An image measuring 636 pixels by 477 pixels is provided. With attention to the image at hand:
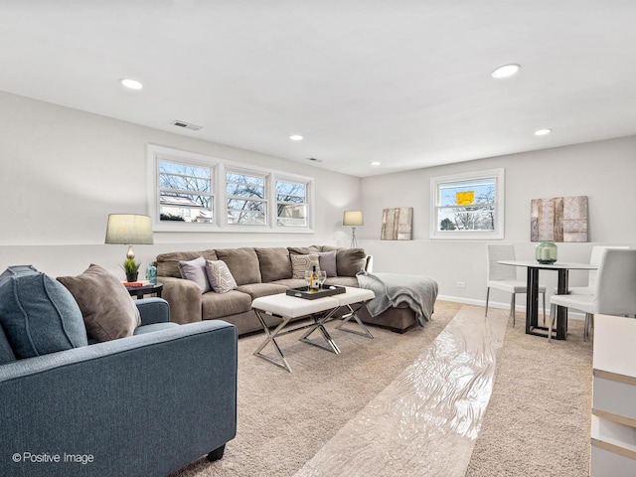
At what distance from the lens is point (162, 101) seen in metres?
3.09

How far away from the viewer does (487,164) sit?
519cm

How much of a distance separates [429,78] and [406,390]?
2.32m

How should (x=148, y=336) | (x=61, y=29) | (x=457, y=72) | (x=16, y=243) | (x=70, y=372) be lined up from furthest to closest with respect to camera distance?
(x=16, y=243) → (x=457, y=72) → (x=61, y=29) → (x=148, y=336) → (x=70, y=372)

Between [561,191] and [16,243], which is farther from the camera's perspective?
[561,191]

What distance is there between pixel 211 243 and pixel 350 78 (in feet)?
9.05

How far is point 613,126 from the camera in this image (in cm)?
371

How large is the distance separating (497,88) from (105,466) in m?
3.44

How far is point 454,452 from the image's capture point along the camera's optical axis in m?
1.65

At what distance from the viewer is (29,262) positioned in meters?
2.99

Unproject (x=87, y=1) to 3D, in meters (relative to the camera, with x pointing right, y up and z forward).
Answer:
(-1.22, 1.26, 1.77)

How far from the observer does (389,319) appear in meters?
3.72

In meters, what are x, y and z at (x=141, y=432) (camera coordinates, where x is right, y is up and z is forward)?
(-0.67, -0.74, 1.27)

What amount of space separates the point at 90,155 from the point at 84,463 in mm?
3155

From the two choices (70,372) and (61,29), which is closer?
(70,372)

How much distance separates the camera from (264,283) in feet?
13.7

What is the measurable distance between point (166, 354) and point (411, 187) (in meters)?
5.45

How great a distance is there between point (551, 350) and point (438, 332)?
40.3 inches

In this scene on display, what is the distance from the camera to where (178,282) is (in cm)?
318

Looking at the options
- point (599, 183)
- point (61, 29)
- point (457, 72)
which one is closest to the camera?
point (61, 29)

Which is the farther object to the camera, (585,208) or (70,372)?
(585,208)

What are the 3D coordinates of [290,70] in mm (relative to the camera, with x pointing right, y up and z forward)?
(-203, 1250, 2473)

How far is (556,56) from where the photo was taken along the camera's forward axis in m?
2.26
